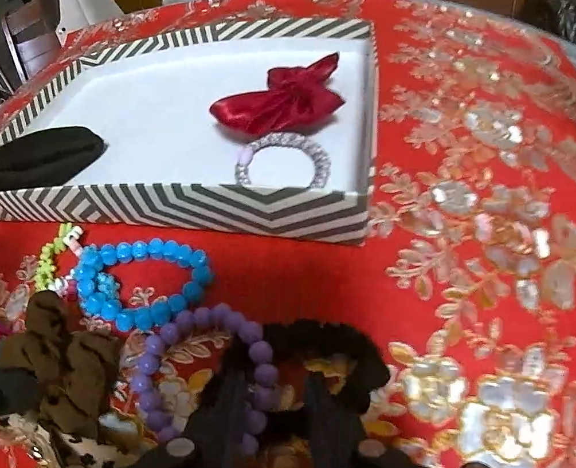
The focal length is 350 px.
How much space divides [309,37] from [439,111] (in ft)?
0.459

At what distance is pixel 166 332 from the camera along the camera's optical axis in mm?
142

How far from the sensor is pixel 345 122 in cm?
22.6

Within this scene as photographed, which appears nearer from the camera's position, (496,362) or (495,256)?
(496,362)

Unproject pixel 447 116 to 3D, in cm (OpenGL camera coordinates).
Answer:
(11.6, 9.0, -23.0)

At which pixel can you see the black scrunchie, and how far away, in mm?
(331, 346), 131 mm

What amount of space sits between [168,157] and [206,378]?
0.153 metres

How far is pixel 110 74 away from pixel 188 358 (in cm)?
36.2

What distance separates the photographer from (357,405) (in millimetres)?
115

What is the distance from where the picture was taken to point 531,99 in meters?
0.249

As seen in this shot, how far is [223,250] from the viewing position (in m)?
0.174

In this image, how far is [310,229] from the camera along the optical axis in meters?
0.162

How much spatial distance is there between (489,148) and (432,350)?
0.152 meters

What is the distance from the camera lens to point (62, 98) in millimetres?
319

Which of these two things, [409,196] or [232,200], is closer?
[232,200]

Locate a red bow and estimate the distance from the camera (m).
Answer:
[279, 100], 0.210 m

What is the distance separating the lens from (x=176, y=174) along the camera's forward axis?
8.45 inches

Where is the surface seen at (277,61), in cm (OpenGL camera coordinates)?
(-0.8, 16.0, -29.6)

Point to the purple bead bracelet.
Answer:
[171, 358]

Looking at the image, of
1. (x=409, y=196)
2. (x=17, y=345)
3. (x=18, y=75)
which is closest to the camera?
(x=17, y=345)
